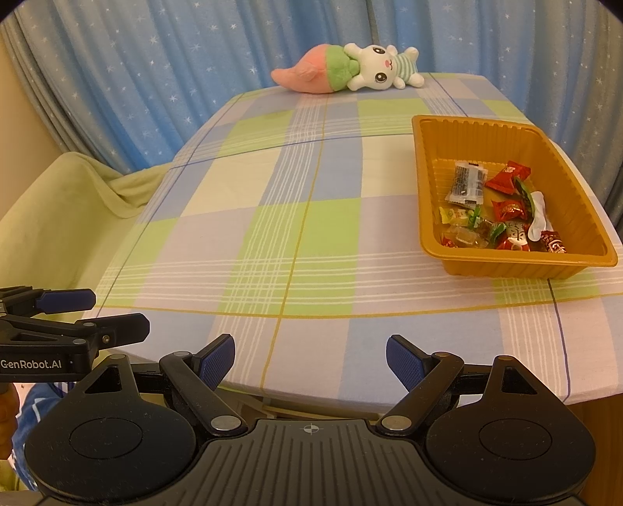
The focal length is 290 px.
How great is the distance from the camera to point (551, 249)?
0.749 feet

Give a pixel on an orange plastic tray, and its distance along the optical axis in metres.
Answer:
[428,187], 0.270 metres

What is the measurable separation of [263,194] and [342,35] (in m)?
0.62

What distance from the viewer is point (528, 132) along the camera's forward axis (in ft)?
1.02

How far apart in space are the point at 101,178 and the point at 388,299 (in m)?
1.43

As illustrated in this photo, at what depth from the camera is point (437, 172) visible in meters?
0.38

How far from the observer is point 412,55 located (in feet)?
1.80

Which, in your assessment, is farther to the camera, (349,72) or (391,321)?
(349,72)

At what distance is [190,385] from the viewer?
7.3 centimetres

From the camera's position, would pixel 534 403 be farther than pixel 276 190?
No

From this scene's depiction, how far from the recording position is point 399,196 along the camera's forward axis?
363mm

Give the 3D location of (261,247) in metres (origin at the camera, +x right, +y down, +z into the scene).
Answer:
(-0.061, -0.028, 0.361)

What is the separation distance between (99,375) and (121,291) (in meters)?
0.38

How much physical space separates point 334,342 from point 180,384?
204 mm

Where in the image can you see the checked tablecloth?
[295,217]

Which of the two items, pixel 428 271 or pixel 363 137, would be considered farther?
pixel 363 137

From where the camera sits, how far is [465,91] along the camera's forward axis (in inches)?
21.27

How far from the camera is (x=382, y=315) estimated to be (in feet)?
0.89

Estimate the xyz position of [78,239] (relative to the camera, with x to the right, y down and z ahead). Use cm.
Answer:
(-103.0, -13.5, 99.3)
